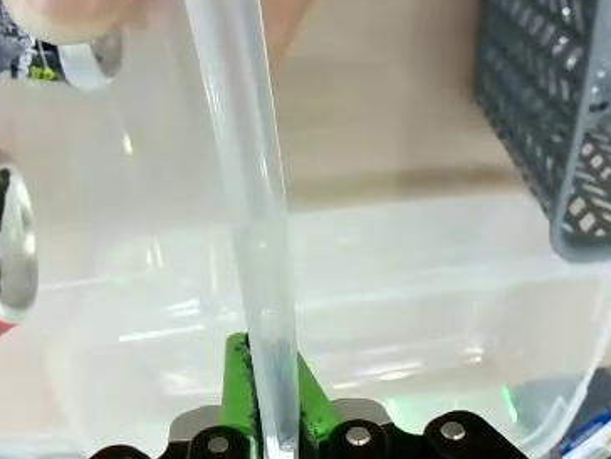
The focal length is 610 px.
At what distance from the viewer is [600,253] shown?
0.263 m

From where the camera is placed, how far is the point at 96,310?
14.81 inches

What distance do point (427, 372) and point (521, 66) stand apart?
28.6 cm

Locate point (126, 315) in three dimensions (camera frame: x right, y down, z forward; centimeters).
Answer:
(-11.5, 5.6, 37.9)

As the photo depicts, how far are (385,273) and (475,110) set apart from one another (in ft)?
0.383

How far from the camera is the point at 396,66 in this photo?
32.5 cm

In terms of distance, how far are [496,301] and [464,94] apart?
6.83 inches

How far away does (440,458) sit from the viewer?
0.104 m

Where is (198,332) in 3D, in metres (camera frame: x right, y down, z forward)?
(-0.069, 0.066, 0.387)

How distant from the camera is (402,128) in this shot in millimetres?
349

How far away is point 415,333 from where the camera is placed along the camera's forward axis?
45.5 cm

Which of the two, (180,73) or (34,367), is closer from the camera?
(180,73)

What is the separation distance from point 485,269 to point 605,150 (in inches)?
4.29

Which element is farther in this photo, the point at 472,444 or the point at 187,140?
the point at 187,140

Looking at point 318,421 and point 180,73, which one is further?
point 180,73

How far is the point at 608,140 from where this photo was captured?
340 mm

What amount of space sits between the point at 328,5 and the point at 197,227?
0.472 ft

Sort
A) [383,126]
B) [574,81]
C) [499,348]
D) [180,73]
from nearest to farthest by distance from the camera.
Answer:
[574,81] < [180,73] < [383,126] < [499,348]

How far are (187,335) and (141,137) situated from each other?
143 millimetres

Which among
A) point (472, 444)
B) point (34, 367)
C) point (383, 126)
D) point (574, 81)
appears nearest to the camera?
point (472, 444)

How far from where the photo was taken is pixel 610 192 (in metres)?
0.301

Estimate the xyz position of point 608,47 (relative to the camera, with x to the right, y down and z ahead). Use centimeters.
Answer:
(18.6, -10.9, 33.0)

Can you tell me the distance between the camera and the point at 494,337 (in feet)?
1.551
